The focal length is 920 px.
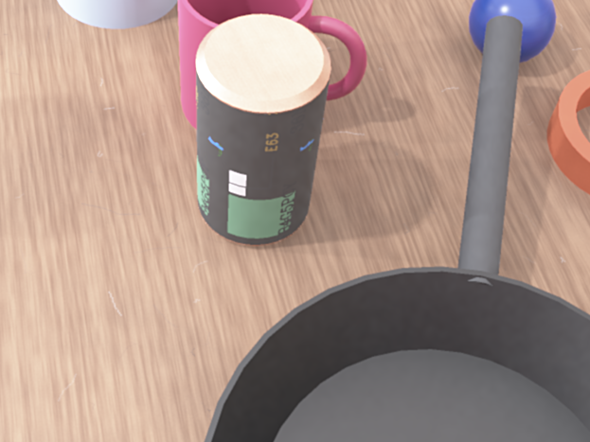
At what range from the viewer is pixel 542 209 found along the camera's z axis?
56.1 cm

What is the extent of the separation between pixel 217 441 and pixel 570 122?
0.304m

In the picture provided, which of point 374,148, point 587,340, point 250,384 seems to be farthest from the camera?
point 374,148

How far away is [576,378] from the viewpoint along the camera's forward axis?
476mm

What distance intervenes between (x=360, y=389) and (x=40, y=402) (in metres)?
0.163

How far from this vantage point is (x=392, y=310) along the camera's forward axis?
0.481 meters

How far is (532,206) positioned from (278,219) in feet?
0.536

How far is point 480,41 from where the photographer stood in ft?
1.986

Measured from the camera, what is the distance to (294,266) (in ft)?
1.715

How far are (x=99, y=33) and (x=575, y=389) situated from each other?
1.233ft

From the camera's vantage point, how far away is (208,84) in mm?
436

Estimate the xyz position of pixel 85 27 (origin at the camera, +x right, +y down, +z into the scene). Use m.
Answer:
(-0.141, -0.130, 0.618)

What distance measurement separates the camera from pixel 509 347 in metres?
0.488

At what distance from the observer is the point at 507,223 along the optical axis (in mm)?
552

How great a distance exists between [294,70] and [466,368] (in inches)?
7.21

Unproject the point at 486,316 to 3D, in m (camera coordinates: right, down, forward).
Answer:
(0.101, 0.050, 0.484)

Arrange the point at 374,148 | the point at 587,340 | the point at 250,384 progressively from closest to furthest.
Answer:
the point at 250,384 → the point at 587,340 → the point at 374,148

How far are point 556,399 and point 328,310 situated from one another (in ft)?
0.431

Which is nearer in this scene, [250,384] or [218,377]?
[250,384]

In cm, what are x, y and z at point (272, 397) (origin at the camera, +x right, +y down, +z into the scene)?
(-1.1, 8.7, 45.4)

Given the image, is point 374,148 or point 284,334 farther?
point 374,148

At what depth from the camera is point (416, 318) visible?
48.5cm

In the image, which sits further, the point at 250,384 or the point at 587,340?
the point at 587,340
